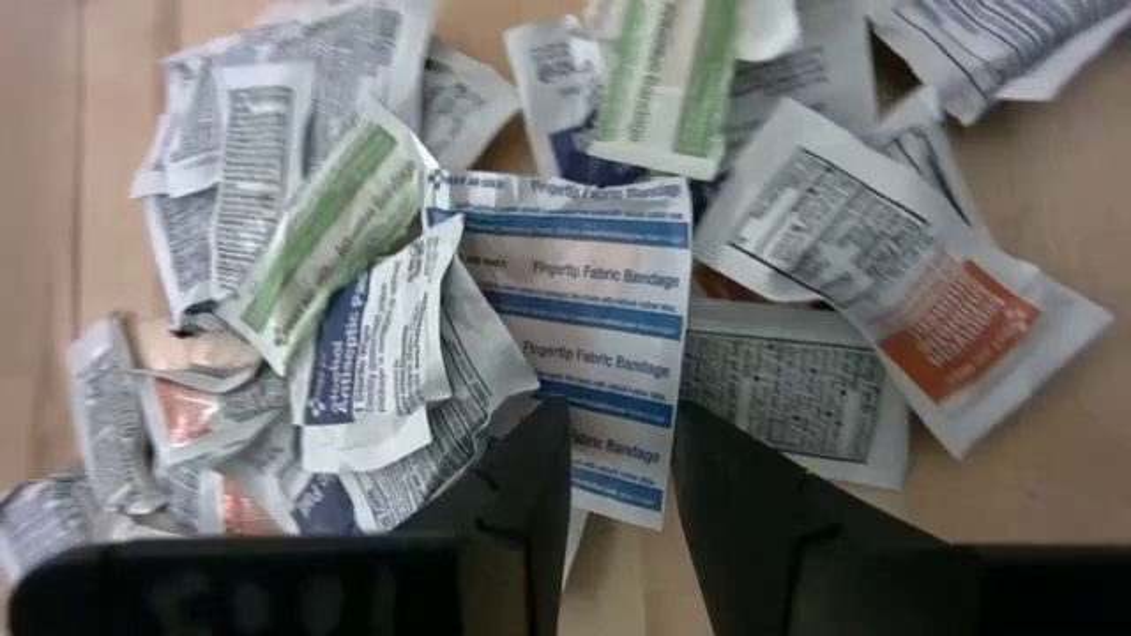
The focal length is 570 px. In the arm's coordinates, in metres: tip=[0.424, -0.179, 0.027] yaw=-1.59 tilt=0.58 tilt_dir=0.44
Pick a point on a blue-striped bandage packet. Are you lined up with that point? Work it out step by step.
Blue-striped bandage packet: at (601, 327)
Going straight down, the gripper lands at: (622, 425)
Offset right in the image ≈ 0.001 m
Offset up in the image ≈ 0.017 m
Image right, in the arm's axes = (cos(yaw), sin(yaw)) = (cos(-1.59), sin(-1.59)) = (-0.019, -1.000)
Image up, in the arm's axes = (-sin(yaw), cos(yaw)) = (1.000, -0.019)
Move = offset right * image right + offset up * image up = 0.001 * (-0.019, -1.000) + 0.017 * (1.000, -0.019) = (0.017, -0.001) m
Target = tip + move = (0.424, -0.179) + (0.017, -0.001) = (0.441, -0.180) m
Distance to move = sqrt(0.017^2 + (-0.001)^2) = 0.017 m
Lined up (within 0.02 m)? 0.017 < 0.02, so yes
